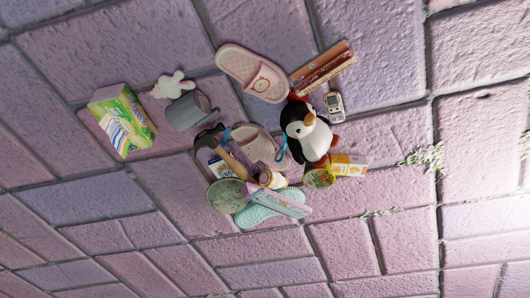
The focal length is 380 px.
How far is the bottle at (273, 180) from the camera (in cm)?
125.7
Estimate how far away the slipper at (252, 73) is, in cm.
98.0
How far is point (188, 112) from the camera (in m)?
1.03
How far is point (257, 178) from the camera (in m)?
1.28
